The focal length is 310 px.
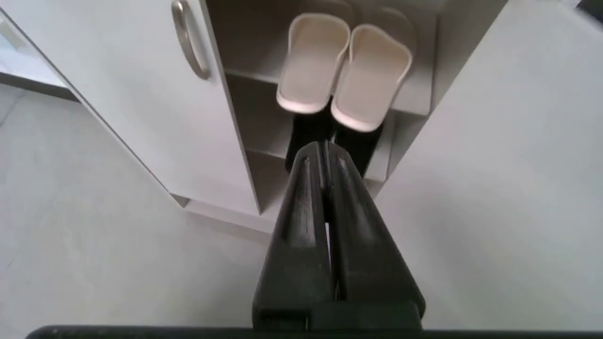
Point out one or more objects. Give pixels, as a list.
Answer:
- open cabinet door (513, 188)

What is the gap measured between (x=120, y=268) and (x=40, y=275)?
0.805 ft

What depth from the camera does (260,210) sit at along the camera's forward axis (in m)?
0.817

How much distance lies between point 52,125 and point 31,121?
0.088 meters

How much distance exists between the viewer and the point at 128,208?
973 mm

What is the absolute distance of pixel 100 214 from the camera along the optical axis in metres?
0.968

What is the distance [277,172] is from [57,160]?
2.647 feet

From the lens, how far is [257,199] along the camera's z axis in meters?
0.837

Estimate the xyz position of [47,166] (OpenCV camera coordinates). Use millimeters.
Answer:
(-869, -11, 1061)

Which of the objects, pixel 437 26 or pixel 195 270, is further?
pixel 195 270

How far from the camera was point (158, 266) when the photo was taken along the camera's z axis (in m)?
0.900

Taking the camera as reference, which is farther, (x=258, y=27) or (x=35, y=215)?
(x=35, y=215)

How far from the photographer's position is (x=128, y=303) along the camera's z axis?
2.853 ft

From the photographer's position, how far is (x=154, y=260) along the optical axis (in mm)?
902

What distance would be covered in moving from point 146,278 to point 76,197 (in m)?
0.377

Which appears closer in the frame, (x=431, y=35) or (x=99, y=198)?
(x=431, y=35)

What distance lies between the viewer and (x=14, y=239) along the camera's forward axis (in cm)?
94.8

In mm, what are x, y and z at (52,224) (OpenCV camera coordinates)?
(-770, 173, 958)
